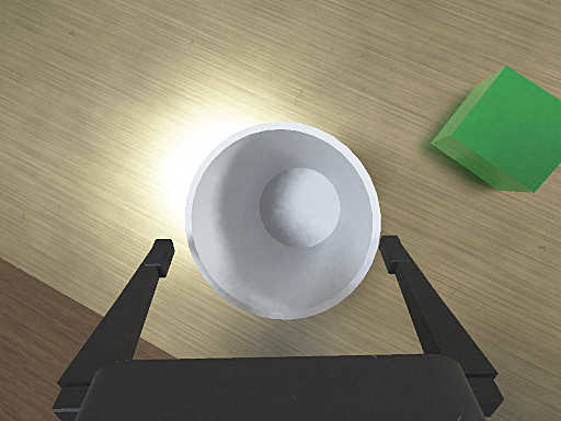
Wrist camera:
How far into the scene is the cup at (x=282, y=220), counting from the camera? 20.8 cm
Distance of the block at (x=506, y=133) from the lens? 15.4 cm
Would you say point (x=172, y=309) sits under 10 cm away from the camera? No
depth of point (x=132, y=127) 22.5 cm
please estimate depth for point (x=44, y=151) 23.8 cm
